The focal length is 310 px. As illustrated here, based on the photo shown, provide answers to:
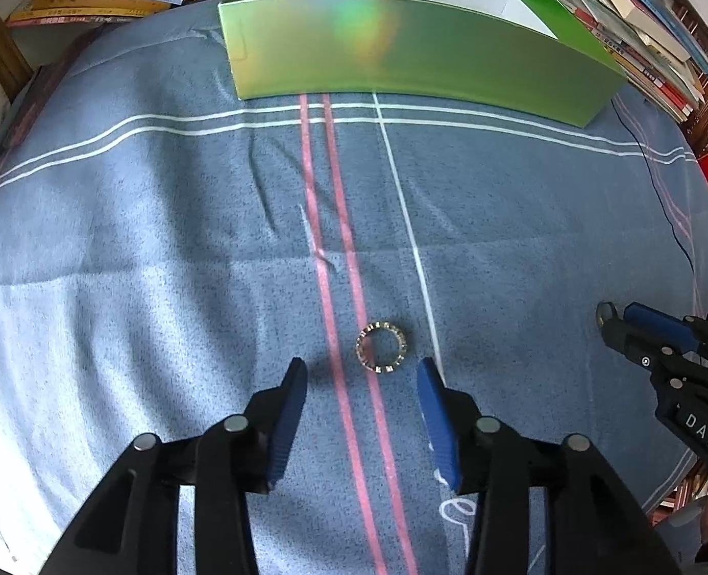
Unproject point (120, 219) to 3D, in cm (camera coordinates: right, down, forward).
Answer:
(-13.1, -3.8, 13.8)

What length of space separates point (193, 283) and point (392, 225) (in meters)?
0.100

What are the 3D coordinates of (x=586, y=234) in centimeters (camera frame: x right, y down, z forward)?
(15.5, -3.5, 16.5)

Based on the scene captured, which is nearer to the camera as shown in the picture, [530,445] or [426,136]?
[530,445]

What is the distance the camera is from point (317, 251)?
0.472 ft

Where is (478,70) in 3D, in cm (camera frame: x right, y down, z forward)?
(7.7, -13.6, 15.0)

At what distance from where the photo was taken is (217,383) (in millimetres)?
124

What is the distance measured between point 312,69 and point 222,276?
127 mm

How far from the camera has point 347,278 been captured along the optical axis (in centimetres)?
14.2

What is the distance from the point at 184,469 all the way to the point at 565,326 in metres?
0.186

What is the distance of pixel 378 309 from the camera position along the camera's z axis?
140mm

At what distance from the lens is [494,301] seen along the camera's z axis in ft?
0.480

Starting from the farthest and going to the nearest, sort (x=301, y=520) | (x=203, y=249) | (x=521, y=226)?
(x=521, y=226)
(x=203, y=249)
(x=301, y=520)

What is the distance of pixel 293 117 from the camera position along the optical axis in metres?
0.164

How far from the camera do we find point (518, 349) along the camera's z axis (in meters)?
0.141

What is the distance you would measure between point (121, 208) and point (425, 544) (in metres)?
0.239

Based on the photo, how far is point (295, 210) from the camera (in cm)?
14.8

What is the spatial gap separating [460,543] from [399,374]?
0.099 metres

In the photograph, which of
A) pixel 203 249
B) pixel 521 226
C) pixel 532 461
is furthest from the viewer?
pixel 521 226

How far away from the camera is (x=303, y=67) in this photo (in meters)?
0.146

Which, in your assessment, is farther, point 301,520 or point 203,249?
point 203,249

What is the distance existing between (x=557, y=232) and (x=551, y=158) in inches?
2.46

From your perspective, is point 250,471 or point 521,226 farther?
point 521,226
